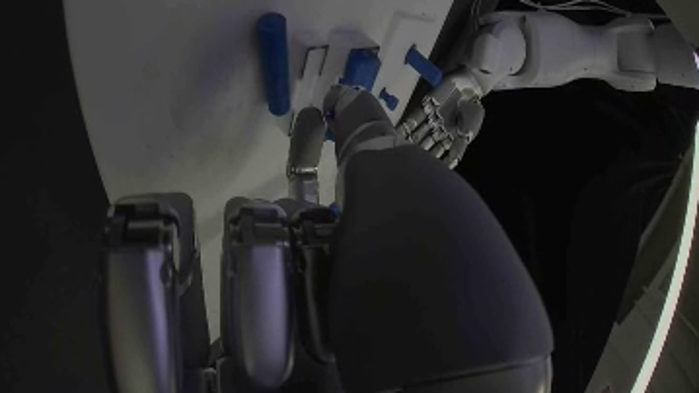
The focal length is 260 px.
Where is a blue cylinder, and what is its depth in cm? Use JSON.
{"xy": [269, 28], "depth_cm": 11.9}
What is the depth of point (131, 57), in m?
0.081
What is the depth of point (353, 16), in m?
0.185
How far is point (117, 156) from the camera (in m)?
0.096
